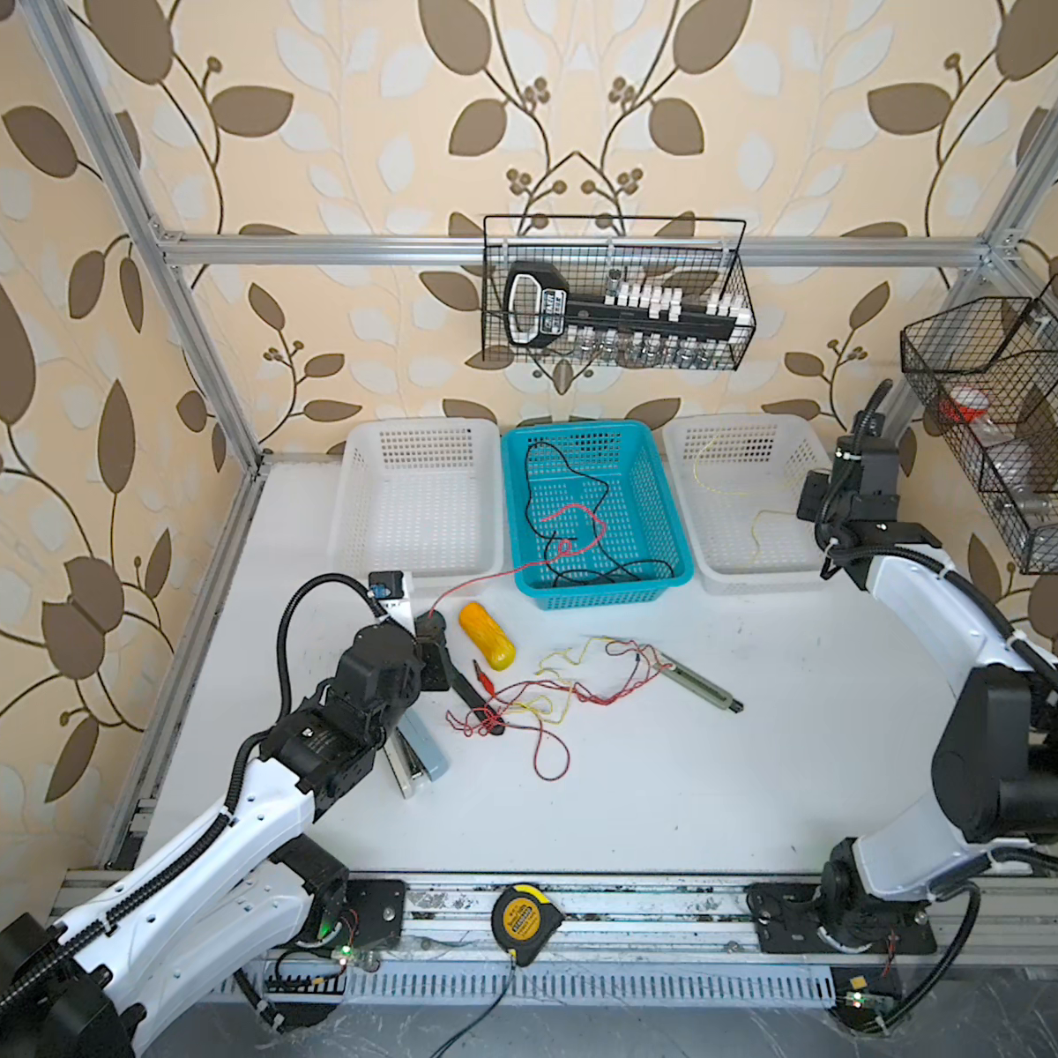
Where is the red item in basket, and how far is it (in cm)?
(949, 409), 83.1 cm
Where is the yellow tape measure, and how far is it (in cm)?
(521, 916), 72.3 cm
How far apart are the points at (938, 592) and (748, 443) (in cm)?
64.3
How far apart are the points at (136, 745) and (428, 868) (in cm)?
47.3
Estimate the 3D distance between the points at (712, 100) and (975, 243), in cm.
44.7
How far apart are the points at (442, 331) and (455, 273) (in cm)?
9.1
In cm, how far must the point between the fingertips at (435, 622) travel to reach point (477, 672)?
16.9
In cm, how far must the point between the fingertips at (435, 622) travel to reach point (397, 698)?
19.5
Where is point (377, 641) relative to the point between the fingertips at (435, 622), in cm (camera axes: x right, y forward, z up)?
-2.8, -20.5, 1.4
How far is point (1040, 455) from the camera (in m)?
0.803
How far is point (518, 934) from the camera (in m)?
0.716
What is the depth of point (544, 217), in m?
0.909
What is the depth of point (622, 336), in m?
0.889
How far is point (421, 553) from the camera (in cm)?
109.4
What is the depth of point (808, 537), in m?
1.083
